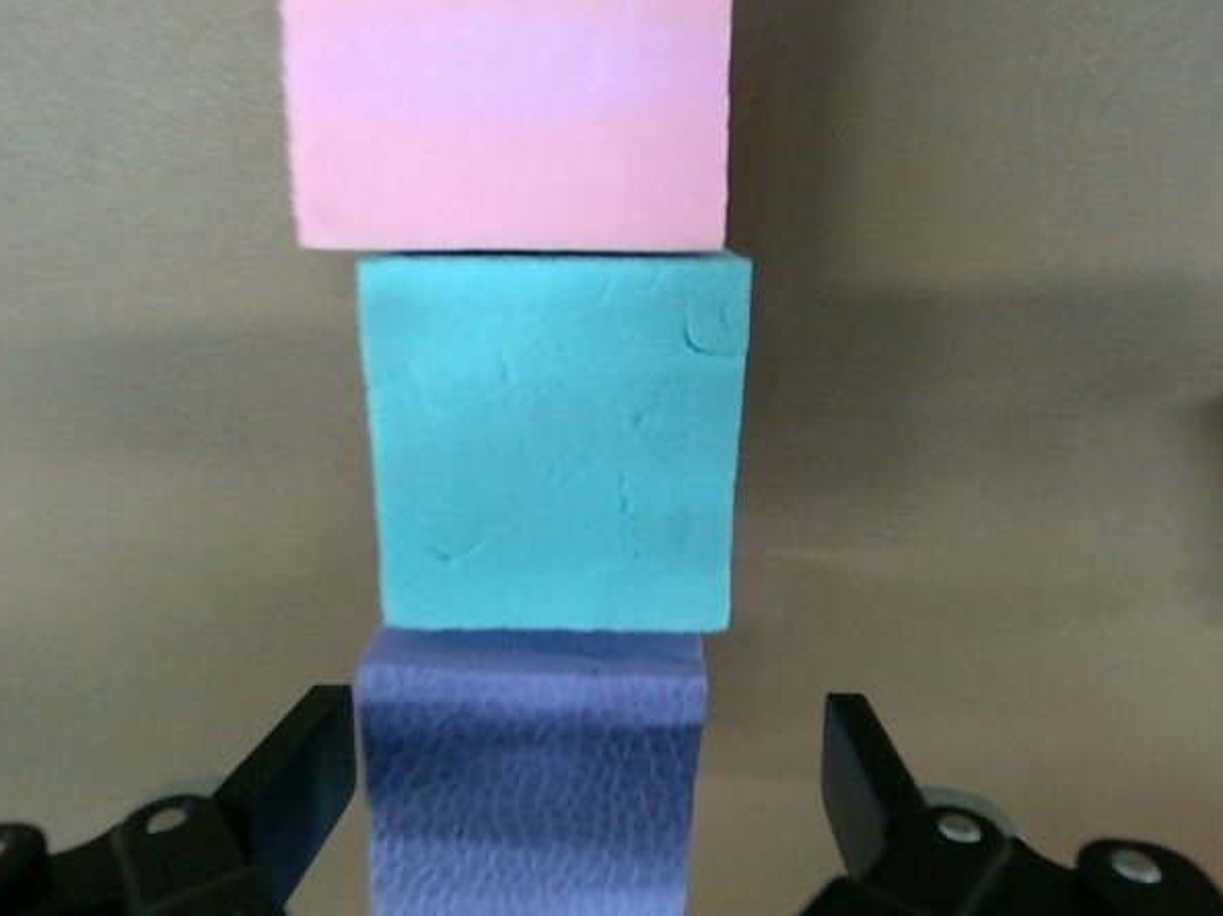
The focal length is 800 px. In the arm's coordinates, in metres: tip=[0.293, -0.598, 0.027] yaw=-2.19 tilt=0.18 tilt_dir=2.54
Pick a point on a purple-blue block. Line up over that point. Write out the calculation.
Purple-blue block: at (532, 756)
Spot straight below the gripper: (590, 732)
Gap right in the picture ≈ -0.009 m
Gap up in the picture ≈ 0.012 m (measured in the arm's xy plane; from this camera angle, the point appears below the landing spot)
Picture right, in the arm's axes = (cos(yaw), sin(yaw)) = (cos(-2.19), sin(-2.19)) = (-0.580, -0.814)
Picture up, in the arm's axes = (-sin(yaw), cos(yaw)) = (0.814, -0.580)
Move = gap right × picture right + gap up × picture up = -0.009 × (-0.580, -0.814) + 0.012 × (0.814, -0.580) = (0.015, 0.000) m
Target = tip + move = (0.293, -0.598) + (0.015, 0.000) = (0.308, -0.598) m
Length of the move = √(0.015² + 0.000²) = 0.015 m
Lined up before moving (within 0.02 m)? 0.015 < 0.02, so yes
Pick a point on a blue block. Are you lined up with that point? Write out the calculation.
Blue block: at (558, 396)
Spot straight below the gripper: (590, 732)
Gap right in the picture ≈ 0.000 m
Gap up in the picture ≈ 0.076 m
Picture right, in the arm's axes = (cos(yaw), sin(yaw)) = (cos(-2.19), sin(-2.19)) = (-0.580, -0.814)
Picture up, in the arm's axes = (-sin(yaw), cos(yaw)) = (0.814, -0.580)
Move = gap right × picture right + gap up × picture up = 0.000 × (-0.580, -0.814) + 0.076 × (0.814, -0.580) = (0.062, -0.044) m
Target = tip + move = (0.293, -0.598) + (0.062, -0.044) = (0.355, -0.642) m
Length of the move = √(0.062² + (-0.044)²) = 0.076 m
Lined up (within 0.02 m)? 0.076 ≥ 0.02, so no
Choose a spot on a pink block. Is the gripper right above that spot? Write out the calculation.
Pink block: at (503, 87)
Spot straight below the gripper: (590, 732)
Gap right in the picture ≈ -0.006 m
Gap up in the picture ≈ 0.120 m
Picture right, in the arm's axes = (cos(yaw), sin(yaw)) = (cos(-2.19), sin(-2.19)) = (-0.580, -0.814)
Picture up, in the arm's axes = (-sin(yaw), cos(yaw)) = (0.814, -0.580)
Move = gap right × picture right + gap up × picture up = -0.006 × (-0.580, -0.814) + 0.120 × (0.814, -0.580) = (0.101, -0.065) m
Target = tip + move = (0.293, -0.598) + (0.101, -0.065) = (0.394, -0.663) m
Length of the move = √(0.101² + (-0.065)²) = 0.120 m
Lined up (within 0.02 m)? 0.120 ≥ 0.02, so no
